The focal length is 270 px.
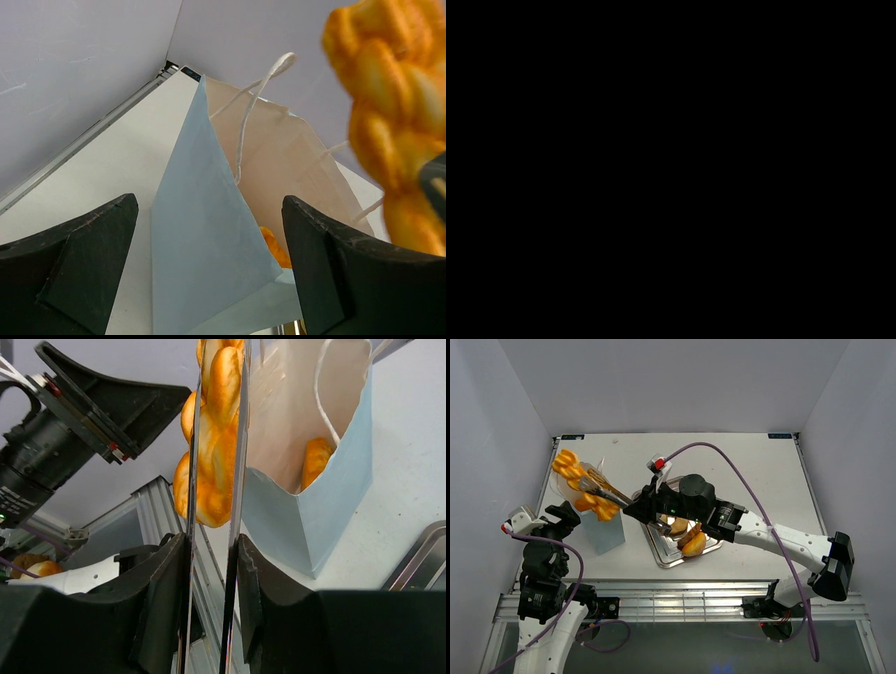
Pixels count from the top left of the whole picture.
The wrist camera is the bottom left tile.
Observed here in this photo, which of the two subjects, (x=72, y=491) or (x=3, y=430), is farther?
(x=72, y=491)

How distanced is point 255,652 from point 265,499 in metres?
0.207

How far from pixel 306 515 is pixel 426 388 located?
476 millimetres

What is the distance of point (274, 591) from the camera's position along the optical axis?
7.4 cm

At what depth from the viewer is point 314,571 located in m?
0.405

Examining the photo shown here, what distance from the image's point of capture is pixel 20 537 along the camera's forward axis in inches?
31.17

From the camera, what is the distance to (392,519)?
0.429 metres

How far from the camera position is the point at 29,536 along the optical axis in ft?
2.556

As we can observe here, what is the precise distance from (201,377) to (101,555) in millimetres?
613

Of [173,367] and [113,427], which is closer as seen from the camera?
[113,427]

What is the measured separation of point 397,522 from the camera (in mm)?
424

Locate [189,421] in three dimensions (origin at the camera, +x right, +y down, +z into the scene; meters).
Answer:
(-0.020, -0.053, 0.163)

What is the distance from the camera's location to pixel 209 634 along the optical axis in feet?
1.517

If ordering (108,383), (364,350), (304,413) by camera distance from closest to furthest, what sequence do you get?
(108,383) → (364,350) → (304,413)

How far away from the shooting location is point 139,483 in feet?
2.295

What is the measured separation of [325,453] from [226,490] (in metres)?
0.274

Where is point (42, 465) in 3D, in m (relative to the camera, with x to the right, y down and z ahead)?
(-0.158, -0.040, 0.235)
